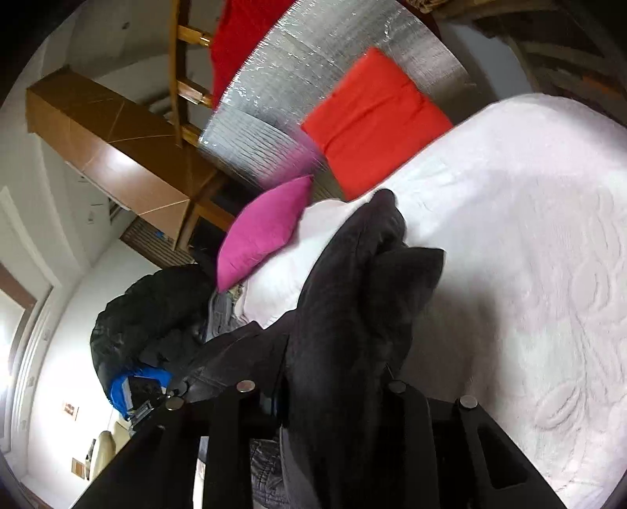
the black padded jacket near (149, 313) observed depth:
72 centimetres
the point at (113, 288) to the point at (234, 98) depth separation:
262 centimetres
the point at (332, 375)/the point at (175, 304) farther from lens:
The point at (175, 304)
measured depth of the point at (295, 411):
8 centimetres
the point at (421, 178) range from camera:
43 centimetres
